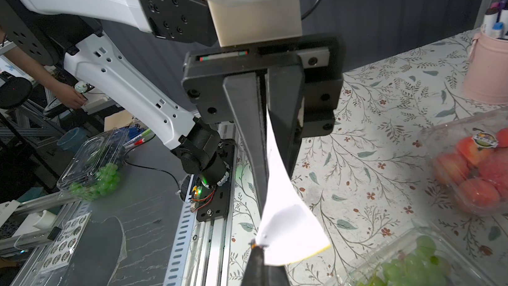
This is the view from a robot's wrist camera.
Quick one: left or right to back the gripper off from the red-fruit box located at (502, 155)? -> Left
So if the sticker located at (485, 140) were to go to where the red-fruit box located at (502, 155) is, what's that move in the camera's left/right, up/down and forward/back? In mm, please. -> Right 12 mm, then down 19 mm, then back 9 mm
